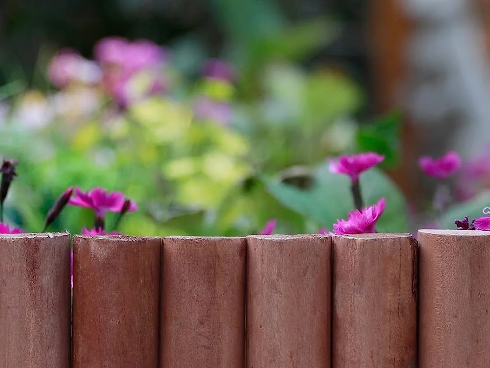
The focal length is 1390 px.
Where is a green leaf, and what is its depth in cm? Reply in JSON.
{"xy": [340, 200], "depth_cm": 101.5}
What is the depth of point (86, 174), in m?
1.234
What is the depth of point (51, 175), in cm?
124.7
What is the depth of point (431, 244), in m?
0.858
